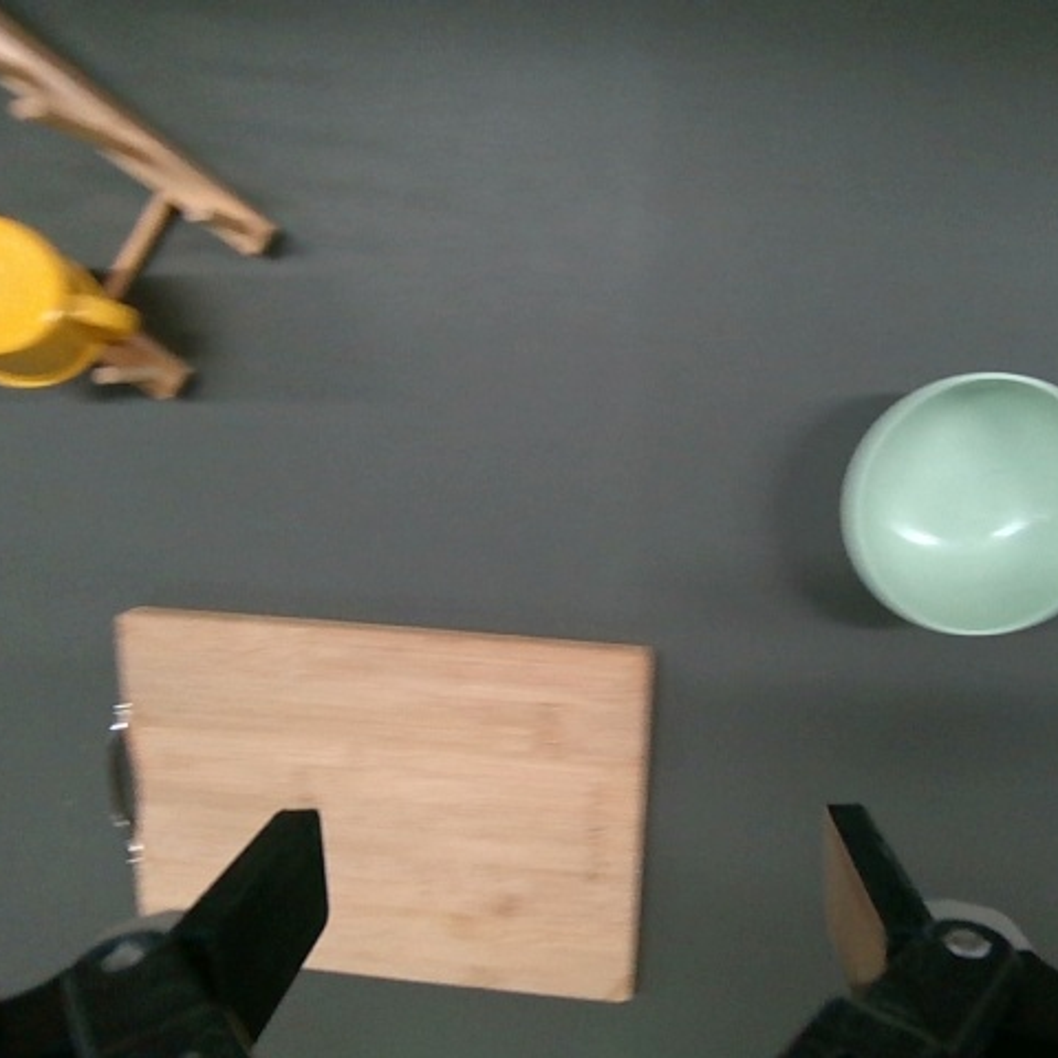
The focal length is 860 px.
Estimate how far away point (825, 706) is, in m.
0.514
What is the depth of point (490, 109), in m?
0.467
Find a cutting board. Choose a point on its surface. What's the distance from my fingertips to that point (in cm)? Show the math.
Where the fingertips would meet: at (576, 861), depth ≈ 16.4 cm
Cutting board: at (470, 765), depth ≈ 52.6 cm
Forward = object depth - fingertip depth = 52.6 - 16.4 = 36.2 cm
Right of the fingertips ≈ -8.8 cm
Down from the fingertips ≈ 7.8 cm
Total distance = √(forward² + right² + down²) = √(36.2² + (-8.8)² + 7.8²) = 38.1 cm
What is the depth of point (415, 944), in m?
0.555
